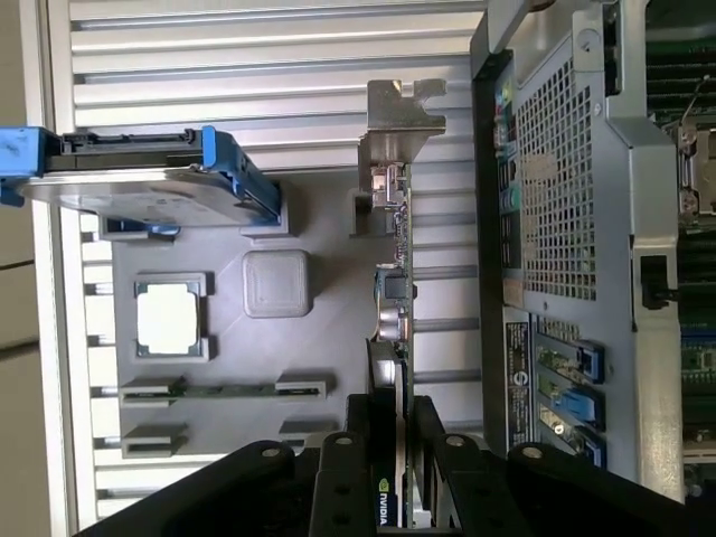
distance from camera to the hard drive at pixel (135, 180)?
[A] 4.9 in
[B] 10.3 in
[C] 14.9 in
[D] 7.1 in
[D] 7.1 in

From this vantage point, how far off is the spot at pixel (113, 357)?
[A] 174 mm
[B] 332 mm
[B] 332 mm

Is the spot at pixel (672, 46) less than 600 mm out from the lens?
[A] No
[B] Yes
[B] Yes

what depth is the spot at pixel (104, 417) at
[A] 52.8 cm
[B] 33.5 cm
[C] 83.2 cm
[B] 33.5 cm

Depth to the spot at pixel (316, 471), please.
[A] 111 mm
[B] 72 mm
[A] 111 mm

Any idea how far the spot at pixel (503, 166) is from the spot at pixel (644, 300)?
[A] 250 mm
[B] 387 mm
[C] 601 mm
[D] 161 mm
[D] 161 mm

